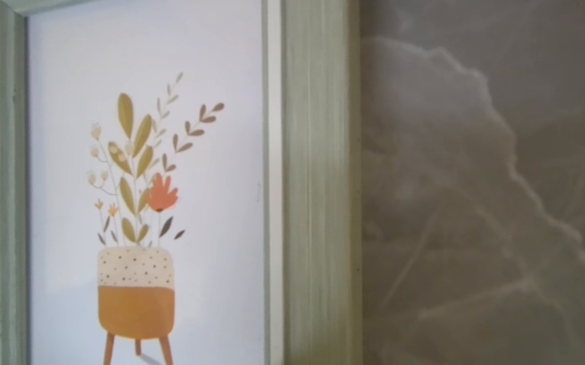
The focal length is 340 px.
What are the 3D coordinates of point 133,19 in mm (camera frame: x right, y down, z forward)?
(-55, -52, 125)

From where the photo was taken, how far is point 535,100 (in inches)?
3.33

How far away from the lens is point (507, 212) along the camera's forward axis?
8.4cm

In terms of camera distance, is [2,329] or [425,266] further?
[2,329]

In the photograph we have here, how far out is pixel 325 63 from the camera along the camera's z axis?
3.71 inches

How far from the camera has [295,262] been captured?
0.092m

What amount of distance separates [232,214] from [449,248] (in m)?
0.064

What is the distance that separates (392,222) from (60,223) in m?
0.120

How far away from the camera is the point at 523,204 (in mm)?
83

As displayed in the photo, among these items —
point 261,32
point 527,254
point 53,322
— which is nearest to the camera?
point 527,254

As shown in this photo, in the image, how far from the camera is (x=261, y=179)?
0.349 ft

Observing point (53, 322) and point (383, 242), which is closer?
point (383, 242)

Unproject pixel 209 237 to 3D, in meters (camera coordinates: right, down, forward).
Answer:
(-0.027, 0.017, 0.110)

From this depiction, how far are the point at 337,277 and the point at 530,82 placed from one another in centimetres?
6.6

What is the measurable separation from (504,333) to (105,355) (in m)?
0.128

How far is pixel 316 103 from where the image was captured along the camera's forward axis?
9.4 centimetres

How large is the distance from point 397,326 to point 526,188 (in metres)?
0.046

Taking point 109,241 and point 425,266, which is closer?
point 425,266

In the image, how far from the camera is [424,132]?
0.092 metres

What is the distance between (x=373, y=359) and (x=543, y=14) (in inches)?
3.65

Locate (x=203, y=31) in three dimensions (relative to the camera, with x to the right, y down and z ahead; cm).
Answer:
(-2.9, -4.5, 11.6)

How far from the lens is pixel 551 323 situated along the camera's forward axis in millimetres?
79

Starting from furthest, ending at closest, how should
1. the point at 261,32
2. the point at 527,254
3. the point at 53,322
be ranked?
the point at 53,322 → the point at 261,32 → the point at 527,254
